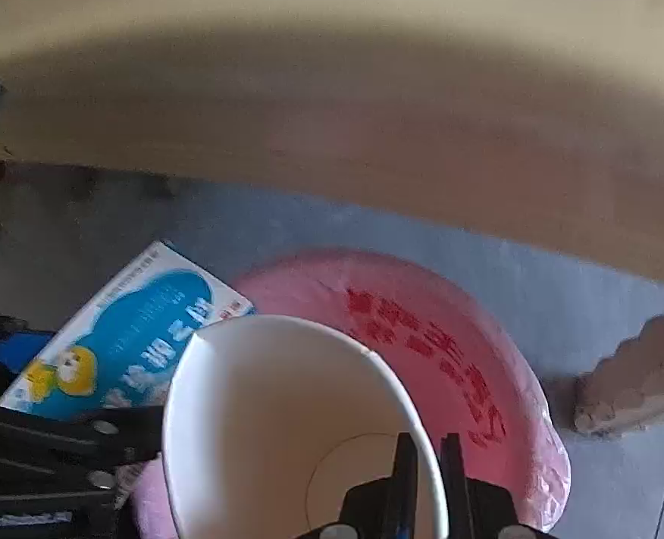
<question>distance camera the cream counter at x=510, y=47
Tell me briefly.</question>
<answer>The camera is 0.105 m from the cream counter at x=510, y=47.</answer>
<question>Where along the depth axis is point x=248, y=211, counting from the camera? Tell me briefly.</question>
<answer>I'd say 0.682 m.</answer>
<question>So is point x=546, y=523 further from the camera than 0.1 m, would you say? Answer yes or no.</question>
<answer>Yes.</answer>
